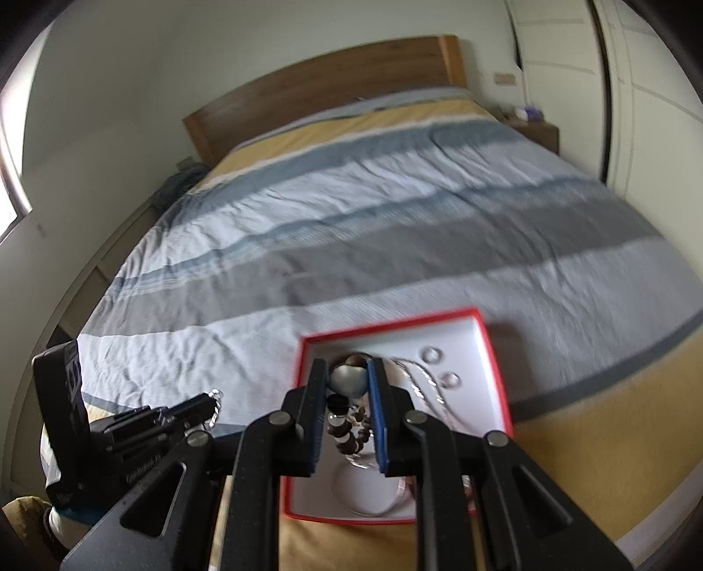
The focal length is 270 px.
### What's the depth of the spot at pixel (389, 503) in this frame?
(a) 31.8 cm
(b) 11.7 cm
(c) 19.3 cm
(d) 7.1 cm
c

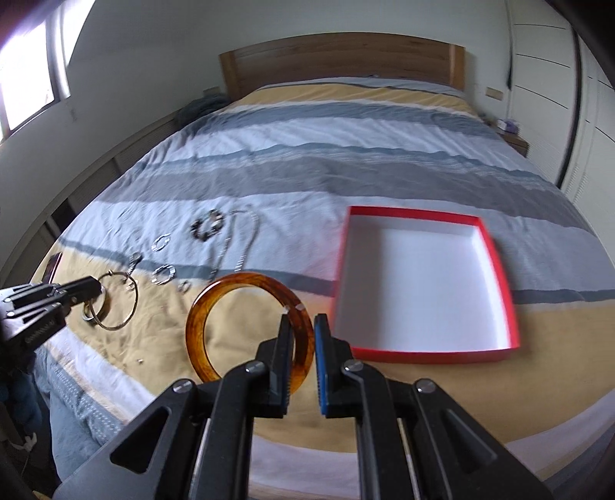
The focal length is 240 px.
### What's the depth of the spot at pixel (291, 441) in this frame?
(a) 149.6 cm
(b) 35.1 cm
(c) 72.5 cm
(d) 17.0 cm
d

